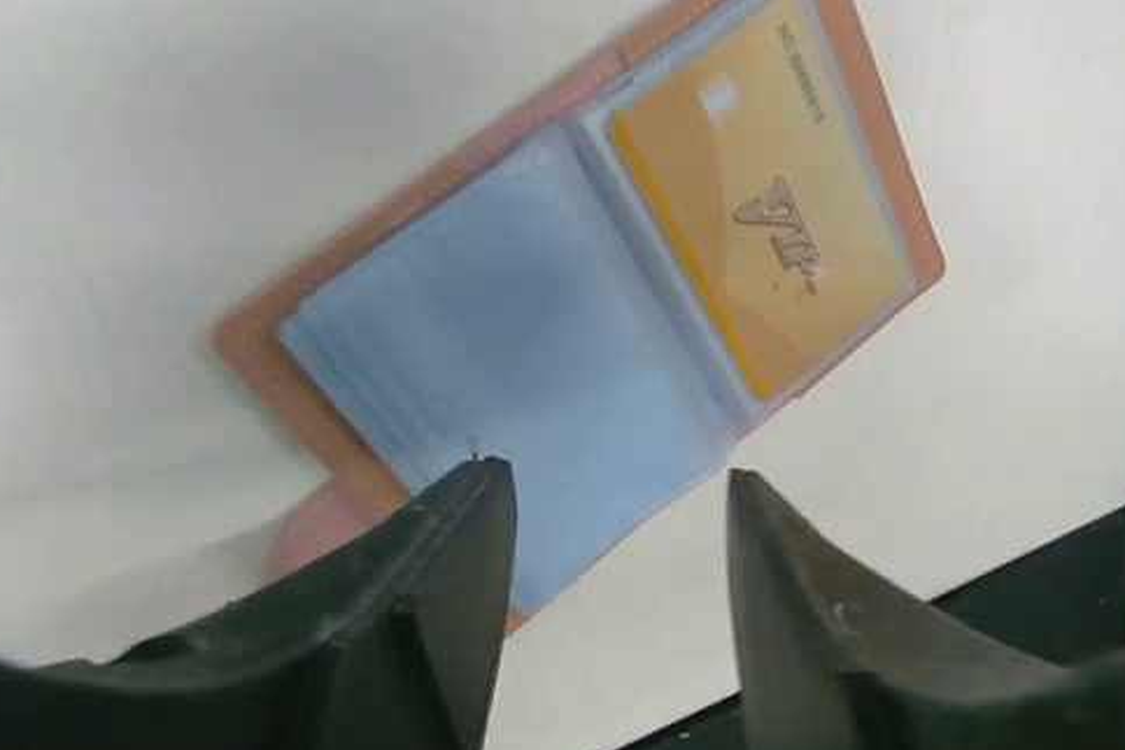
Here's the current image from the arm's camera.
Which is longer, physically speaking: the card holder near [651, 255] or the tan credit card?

the card holder

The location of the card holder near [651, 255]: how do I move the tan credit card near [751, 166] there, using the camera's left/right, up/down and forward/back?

left: 2.3 cm, then down: 2.1 cm, then back: 0.4 cm

